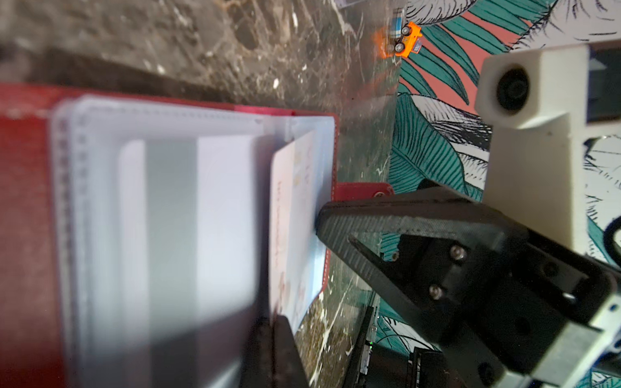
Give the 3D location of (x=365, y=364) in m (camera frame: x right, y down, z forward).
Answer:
(0.072, 0.220, 0.410)

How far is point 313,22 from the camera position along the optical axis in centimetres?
12.6

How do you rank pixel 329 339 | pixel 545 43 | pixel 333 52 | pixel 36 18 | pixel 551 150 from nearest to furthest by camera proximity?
1. pixel 36 18
2. pixel 551 150
3. pixel 333 52
4. pixel 329 339
5. pixel 545 43

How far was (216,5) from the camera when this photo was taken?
6.6cm

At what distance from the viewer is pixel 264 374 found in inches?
2.78

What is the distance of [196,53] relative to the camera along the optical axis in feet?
0.20

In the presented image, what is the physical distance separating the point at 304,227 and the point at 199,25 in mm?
87

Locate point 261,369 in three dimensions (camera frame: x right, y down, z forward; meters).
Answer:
(-0.013, 0.042, 0.072)

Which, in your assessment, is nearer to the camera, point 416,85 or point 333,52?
point 333,52

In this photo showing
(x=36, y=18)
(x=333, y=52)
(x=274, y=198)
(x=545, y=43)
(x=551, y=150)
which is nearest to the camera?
(x=36, y=18)

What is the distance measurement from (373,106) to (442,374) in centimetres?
32.4

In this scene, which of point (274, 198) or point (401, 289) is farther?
point (401, 289)

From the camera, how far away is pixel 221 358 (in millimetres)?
80

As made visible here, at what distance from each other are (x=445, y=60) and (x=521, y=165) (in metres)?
0.56

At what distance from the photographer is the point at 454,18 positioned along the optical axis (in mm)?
594

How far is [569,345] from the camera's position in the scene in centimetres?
12.2

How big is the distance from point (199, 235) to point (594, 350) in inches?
5.89

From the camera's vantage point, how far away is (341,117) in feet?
0.64

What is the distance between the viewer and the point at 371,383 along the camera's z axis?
410 millimetres

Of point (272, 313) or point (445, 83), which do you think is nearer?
point (272, 313)

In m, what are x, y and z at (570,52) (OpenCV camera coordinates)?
(0.101, -0.053, 0.121)

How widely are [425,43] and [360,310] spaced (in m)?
0.54

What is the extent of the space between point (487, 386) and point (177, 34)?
16.3 centimetres
